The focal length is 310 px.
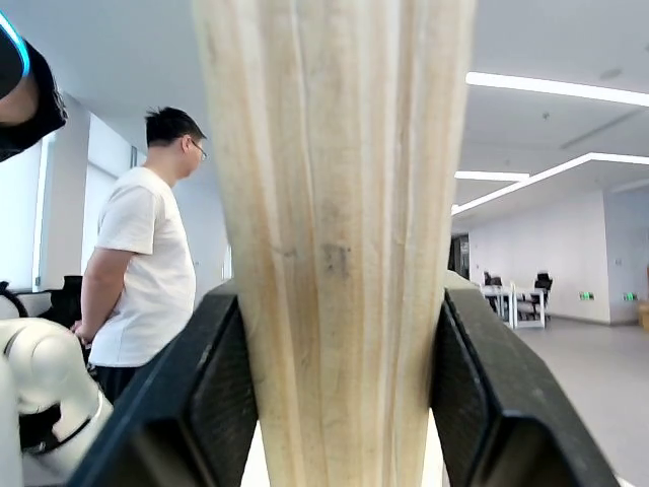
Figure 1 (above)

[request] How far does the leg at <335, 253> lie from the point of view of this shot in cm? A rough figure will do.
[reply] 6
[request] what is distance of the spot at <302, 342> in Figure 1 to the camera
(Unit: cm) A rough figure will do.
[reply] 7
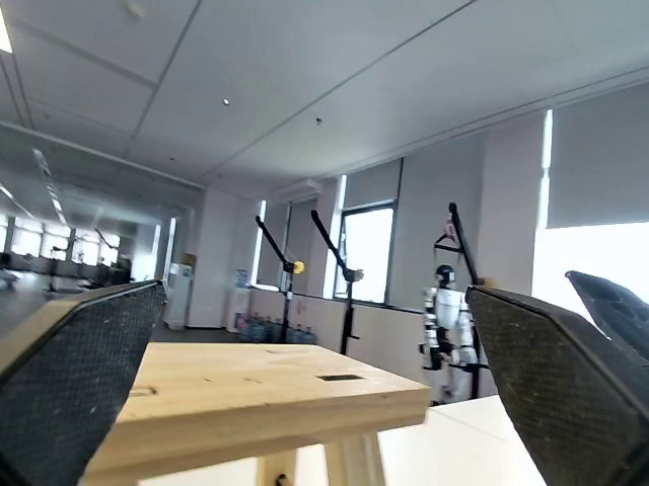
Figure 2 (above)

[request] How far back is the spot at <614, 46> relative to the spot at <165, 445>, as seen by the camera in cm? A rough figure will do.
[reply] 149
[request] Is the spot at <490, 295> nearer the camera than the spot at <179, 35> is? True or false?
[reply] true
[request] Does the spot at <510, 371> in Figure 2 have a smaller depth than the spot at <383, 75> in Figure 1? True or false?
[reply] false
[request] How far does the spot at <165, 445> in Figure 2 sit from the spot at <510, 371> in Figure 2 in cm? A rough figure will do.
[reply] 14
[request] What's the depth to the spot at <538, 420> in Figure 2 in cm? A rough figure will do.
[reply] 7
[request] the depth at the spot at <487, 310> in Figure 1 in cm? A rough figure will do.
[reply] 6
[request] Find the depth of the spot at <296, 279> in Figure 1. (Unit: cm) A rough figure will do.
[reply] 6
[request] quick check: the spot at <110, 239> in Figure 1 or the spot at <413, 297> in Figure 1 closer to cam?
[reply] spot at <413, 297> in Figure 1
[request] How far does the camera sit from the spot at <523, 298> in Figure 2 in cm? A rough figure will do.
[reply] 7
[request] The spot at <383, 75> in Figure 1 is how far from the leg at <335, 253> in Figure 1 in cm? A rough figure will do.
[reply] 3
